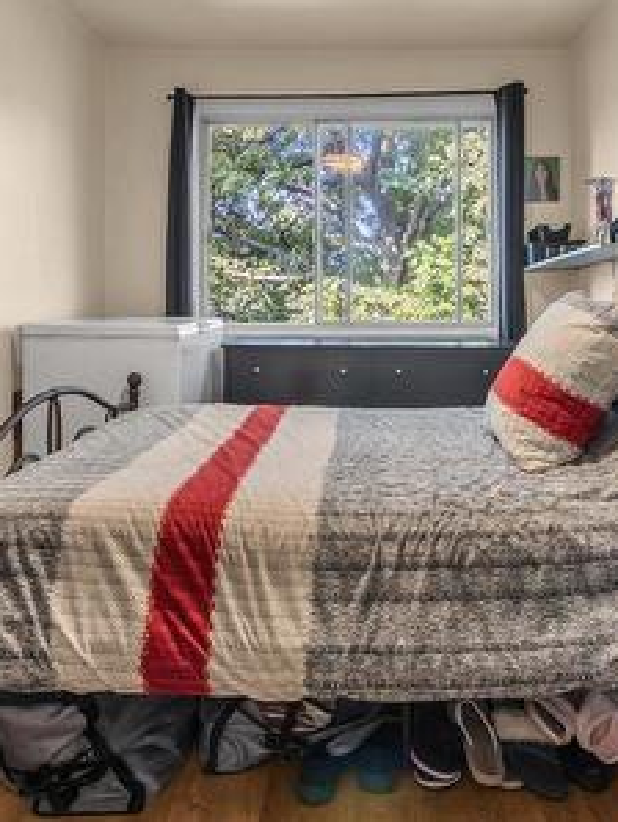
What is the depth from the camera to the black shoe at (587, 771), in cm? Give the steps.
Opposite edges: (560, 753), (611, 784)
Actual size parallel to the image plane ≈ 12.9 cm
Size in pixels = √((611 − 560)² + (784 − 753)²) = 60 px
Focal length ≈ 750 px
Depth = focal length × actual size / size in pixels = 750 × 12.9 / 60 = 161.2 cm
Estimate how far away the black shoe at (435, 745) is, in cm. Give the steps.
Opposite edges: (427, 702), (442, 789)
Actual size parallel to the image plane ≈ 19.8 cm
Size in pixels = √((442 − 427)² + (789 − 702)²) = 88 px
Depth = focal length × actual size / size in pixels = 750 × 19.8 / 88 = 168.8 cm
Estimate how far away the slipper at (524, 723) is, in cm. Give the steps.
Opposite edges: (495, 730), (547, 731)
Actual size parallel to the image plane ≈ 11.5 cm
Size in pixels = √((547 − 495)² + (731 − 730)²) = 52 px
Depth = focal length × actual size / size in pixels = 750 × 11.5 / 52 = 165.9 cm
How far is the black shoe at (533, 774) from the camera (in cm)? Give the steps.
Opposite edges: (509, 770), (566, 770)
Actual size parallel to the image plane ≈ 12.6 cm
Size in pixels = 566 − 509 = 57 px
Depth = focal length × actual size / size in pixels = 750 × 12.6 / 57 = 165.8 cm
